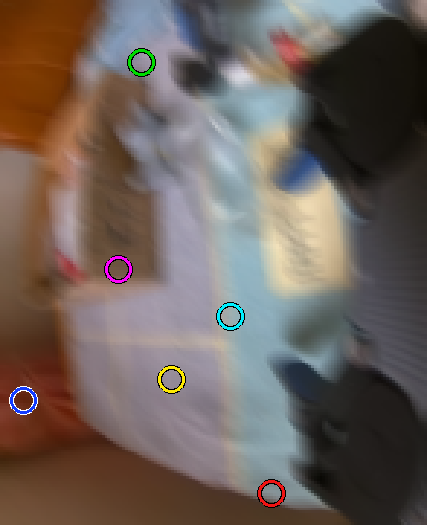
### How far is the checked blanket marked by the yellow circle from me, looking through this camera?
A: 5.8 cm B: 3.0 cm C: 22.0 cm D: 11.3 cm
C

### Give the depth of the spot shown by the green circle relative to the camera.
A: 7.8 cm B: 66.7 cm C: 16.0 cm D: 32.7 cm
D

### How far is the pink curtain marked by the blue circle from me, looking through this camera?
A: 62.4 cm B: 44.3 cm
B

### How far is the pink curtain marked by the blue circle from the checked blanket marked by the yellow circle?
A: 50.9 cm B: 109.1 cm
A

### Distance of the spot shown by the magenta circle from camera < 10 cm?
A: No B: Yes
A

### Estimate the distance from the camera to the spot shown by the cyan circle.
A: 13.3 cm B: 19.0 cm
B

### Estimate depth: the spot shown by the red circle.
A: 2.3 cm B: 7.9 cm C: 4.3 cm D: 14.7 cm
D

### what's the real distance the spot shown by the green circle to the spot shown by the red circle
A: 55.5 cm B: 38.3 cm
A

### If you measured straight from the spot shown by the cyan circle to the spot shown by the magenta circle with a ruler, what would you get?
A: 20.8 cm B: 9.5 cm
B

